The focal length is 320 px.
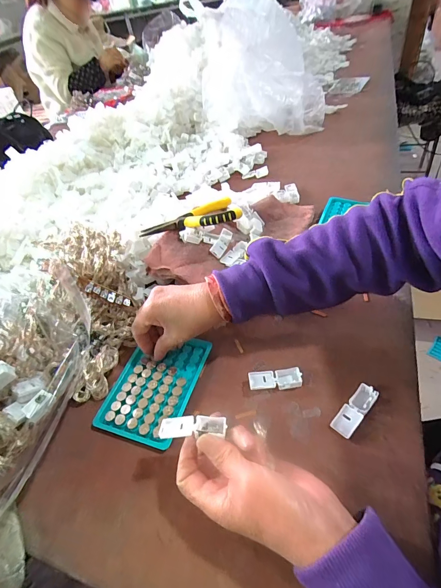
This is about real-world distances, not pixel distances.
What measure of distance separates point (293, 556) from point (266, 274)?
221mm

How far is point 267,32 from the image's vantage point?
66.8cm

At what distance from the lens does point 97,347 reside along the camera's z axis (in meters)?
0.411

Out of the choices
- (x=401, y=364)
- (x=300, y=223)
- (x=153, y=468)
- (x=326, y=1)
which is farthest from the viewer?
(x=326, y=1)

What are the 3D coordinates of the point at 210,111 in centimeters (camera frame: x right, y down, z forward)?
(-2.4, -44.8, 79.4)

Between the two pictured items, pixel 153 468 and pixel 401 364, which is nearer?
pixel 153 468

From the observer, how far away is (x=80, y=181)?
0.704m

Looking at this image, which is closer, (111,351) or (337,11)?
(111,351)

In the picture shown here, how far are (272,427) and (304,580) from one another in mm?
129

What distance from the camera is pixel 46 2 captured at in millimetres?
1422

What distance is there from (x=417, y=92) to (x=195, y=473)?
6.184 ft

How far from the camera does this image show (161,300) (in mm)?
345

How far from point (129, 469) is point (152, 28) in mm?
2095

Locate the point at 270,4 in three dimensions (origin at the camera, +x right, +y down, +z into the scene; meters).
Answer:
(0.100, -0.581, 0.648)

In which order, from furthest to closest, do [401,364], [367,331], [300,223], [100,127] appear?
1. [100,127]
2. [300,223]
3. [367,331]
4. [401,364]

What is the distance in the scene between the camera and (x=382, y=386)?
13.01 inches

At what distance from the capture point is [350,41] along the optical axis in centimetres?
131.9

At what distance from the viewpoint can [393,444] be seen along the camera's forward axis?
29.5cm

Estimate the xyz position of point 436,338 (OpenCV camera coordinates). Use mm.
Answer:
(773, 158, 1156)

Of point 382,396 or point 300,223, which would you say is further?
point 300,223

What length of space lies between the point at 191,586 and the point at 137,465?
10.9cm

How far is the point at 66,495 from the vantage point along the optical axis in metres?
0.311

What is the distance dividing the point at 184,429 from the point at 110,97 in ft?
4.849
